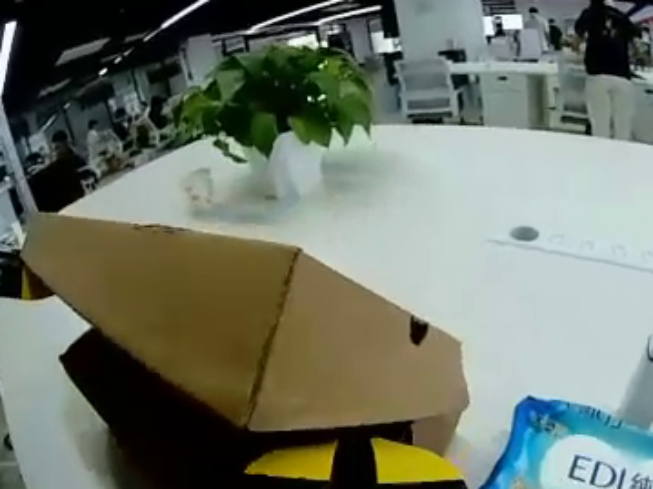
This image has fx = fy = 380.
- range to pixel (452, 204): 57 cm
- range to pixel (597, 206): 48 cm
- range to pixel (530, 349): 29 cm
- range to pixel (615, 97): 195 cm
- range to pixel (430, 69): 299 cm
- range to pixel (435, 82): 301 cm
